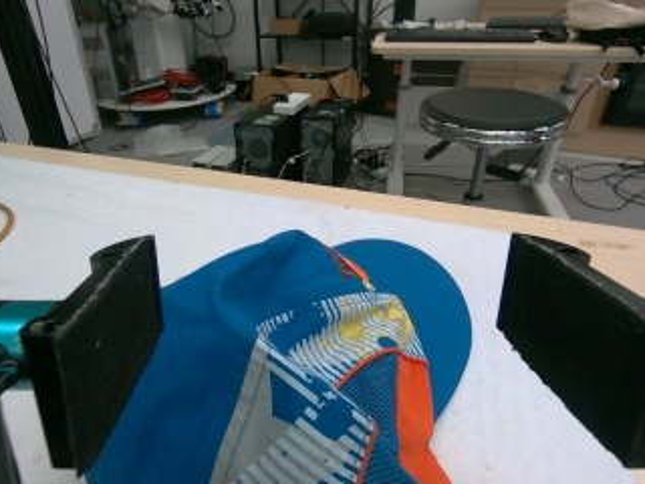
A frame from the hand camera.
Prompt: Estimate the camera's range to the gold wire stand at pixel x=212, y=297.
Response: Not in this picture.

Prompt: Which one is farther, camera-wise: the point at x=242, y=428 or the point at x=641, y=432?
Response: The point at x=242, y=428.

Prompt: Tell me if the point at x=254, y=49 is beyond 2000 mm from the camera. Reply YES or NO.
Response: YES.

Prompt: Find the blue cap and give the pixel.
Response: x=311, y=353

